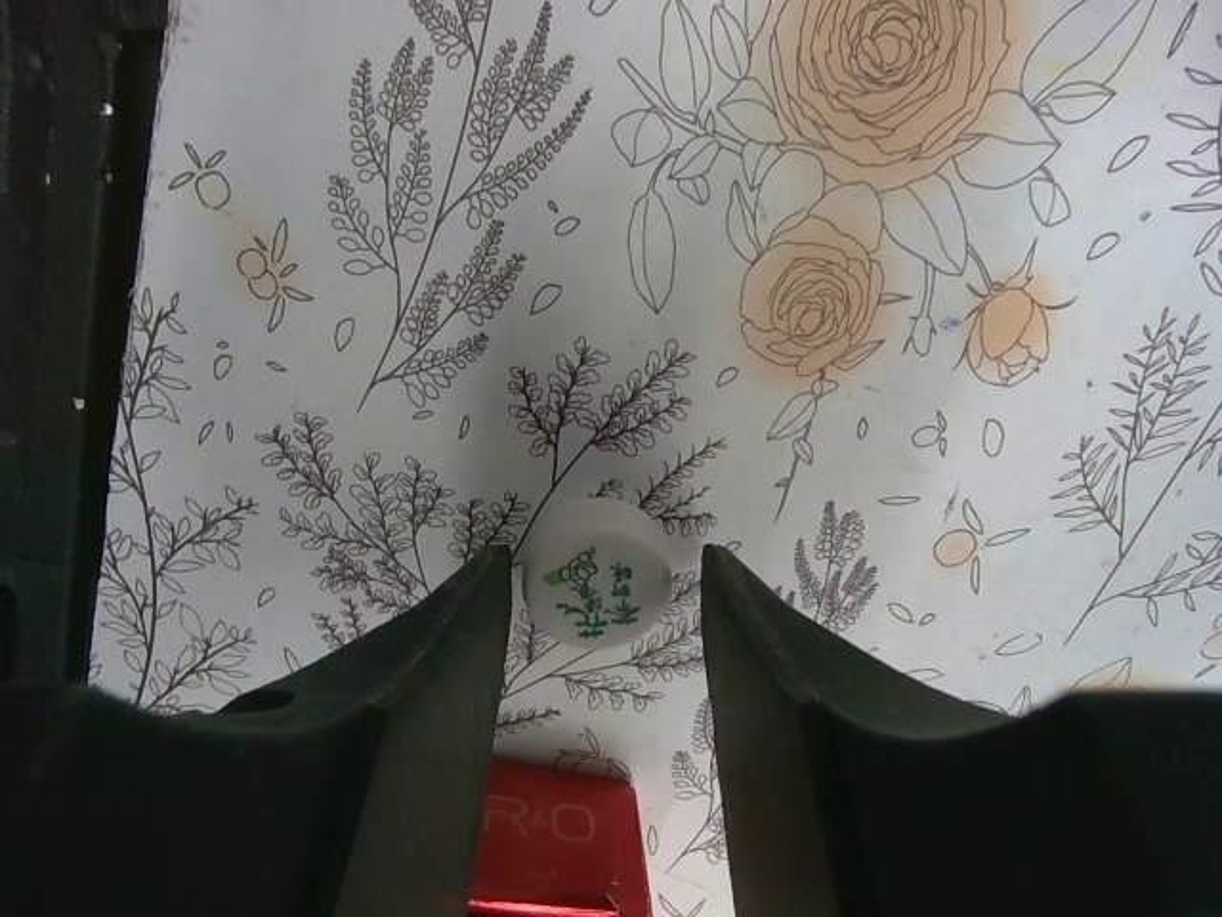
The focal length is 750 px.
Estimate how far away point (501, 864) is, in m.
0.151
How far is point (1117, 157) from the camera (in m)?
0.129
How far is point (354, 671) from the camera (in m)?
0.085
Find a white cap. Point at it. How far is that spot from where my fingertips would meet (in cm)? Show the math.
Where the fingertips would meet: pixel (604, 563), depth ≈ 14.9 cm
White cap: pixel (596, 558), depth ≈ 14.2 cm
Ahead = object depth − fingertip depth = 14.2 − 14.9 = -0.7 cm
Right of the fingertips ≈ -0.1 cm
Down from the fingertips ≈ -0.2 cm
Straight-line distance = √(ahead² + right² + down²) = √((-0.7)² + (-0.1)² + (-0.2)²) = 0.7 cm
